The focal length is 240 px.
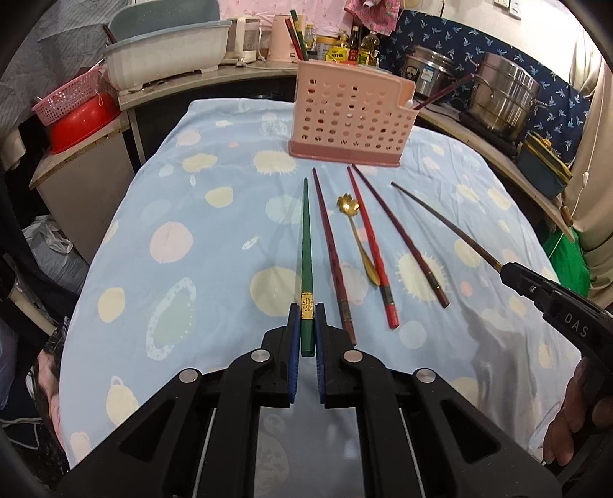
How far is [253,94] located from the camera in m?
0.745

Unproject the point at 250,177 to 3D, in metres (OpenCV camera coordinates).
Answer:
(-0.072, -0.091, 0.285)

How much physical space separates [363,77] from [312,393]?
34.2 centimetres

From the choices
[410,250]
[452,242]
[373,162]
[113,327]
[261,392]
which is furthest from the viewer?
[373,162]

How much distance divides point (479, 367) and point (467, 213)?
24.3 centimetres

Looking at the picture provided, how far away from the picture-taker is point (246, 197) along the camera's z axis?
0.260m

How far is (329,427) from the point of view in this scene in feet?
0.410

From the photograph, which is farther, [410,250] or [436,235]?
[436,235]

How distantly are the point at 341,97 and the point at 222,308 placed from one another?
288mm

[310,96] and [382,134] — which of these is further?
[382,134]

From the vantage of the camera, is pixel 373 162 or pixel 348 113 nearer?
pixel 348 113

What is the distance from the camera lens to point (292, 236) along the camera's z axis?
9.17 inches

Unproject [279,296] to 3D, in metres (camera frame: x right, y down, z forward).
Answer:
(-0.022, 0.038, 0.188)

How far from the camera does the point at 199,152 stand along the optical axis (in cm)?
31.2

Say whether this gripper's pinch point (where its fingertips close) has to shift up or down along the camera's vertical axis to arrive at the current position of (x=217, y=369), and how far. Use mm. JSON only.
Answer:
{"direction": "down", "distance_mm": 49}

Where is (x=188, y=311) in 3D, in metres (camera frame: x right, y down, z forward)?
(-0.093, 0.049, 0.164)

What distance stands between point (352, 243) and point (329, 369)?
0.587ft

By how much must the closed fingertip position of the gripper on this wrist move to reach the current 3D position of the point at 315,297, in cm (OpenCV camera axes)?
(0.7, 0.5, 6.1)

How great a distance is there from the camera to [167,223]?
0.715 ft

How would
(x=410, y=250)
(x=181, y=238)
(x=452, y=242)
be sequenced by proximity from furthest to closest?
(x=452, y=242) → (x=410, y=250) → (x=181, y=238)

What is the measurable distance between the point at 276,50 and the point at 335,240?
3.341ft

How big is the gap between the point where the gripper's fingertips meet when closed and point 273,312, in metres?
0.056

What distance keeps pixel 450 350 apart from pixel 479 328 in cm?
5.2

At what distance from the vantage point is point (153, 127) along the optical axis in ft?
1.674

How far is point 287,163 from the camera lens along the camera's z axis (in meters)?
0.316

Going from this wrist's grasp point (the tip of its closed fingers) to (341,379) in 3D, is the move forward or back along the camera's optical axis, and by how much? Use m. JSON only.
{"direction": "back", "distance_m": 0.065}

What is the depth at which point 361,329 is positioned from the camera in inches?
7.03
